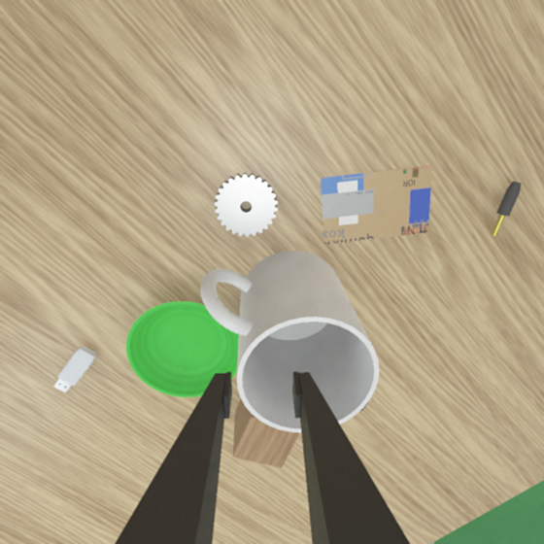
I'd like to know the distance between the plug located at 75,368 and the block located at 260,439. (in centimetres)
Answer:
Approximately 17.5 cm.
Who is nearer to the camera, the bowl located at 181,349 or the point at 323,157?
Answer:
The nearer one is the point at 323,157.
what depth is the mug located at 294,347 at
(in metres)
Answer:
It's about 0.339 m away.
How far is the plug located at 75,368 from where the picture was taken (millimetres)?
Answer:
Close to 345 mm.
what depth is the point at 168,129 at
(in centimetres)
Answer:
About 27.7 cm.
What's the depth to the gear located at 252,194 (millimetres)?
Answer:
It's about 287 mm away.
